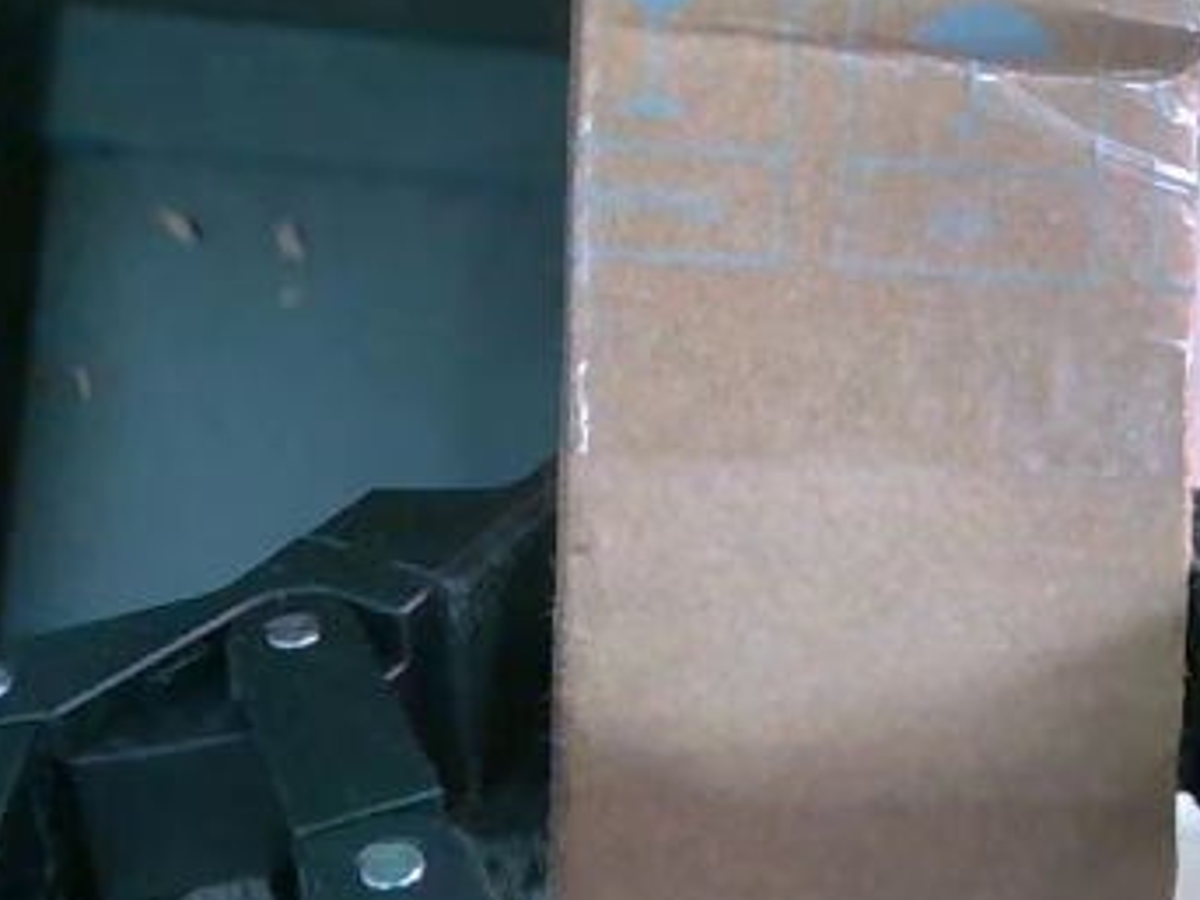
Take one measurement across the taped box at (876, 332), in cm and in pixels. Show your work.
Actual size ≈ 4.9 cm
Edge pixels: (573, 322), (1185, 344)
Apparent size = √((1185 − 573)² + (344 − 322)²) = 612 px
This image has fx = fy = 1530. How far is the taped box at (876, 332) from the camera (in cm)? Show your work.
Distance = focal length × actual size ÷ apparent size = 1530 × 4.9 ÷ 612 = 12.3 cm
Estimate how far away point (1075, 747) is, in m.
0.122
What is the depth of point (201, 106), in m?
0.437
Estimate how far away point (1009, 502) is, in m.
0.121
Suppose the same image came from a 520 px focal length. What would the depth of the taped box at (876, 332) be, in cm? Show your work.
Distance = focal length × actual size ÷ apparent size = 520 × 4.9 ÷ 612 = 4.2 cm
